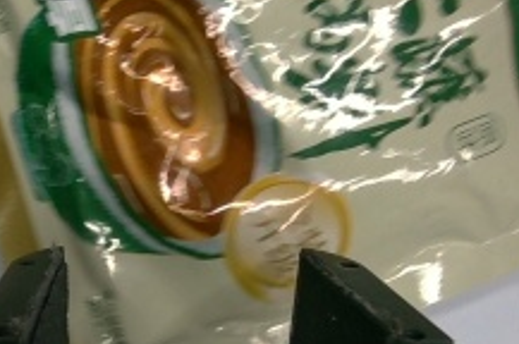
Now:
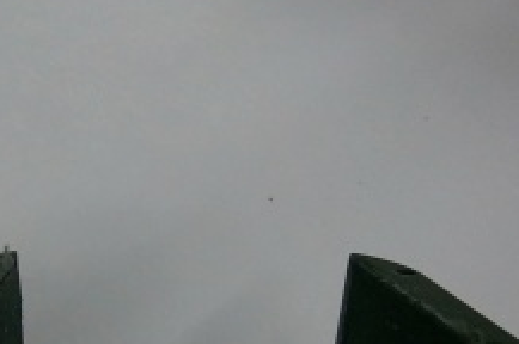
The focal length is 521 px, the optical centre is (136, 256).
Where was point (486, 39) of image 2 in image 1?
out of view
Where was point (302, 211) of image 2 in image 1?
[451, 318]
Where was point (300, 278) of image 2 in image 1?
out of view
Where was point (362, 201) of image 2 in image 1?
out of view
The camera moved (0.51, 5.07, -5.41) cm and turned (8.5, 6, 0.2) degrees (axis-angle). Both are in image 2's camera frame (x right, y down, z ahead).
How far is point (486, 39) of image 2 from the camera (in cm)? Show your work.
Same point in image 1: out of view, so can't triangulate
Depth by eye ≈ 27.5 cm
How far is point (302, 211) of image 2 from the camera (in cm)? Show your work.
Same point in image 1: (451, 318)
Lens distortion: small
Corrected for the turn = (451, 318) rotated by (-8.5, -6, -0.2) degrees = (388, 392)
Shift in y = 392 − 211 = 181 px
Pixels from centre = 392 − 256 = 136 px
Depth = (focal length × move down − pixels from centre × move ahead) ÷ shift = (521 × 5.07 − 136 × (-5.41)) ÷ 181 = (2641.47 − (-735.76)) ÷ 181 = 3377.23 ÷ 181 = 18.7 cm
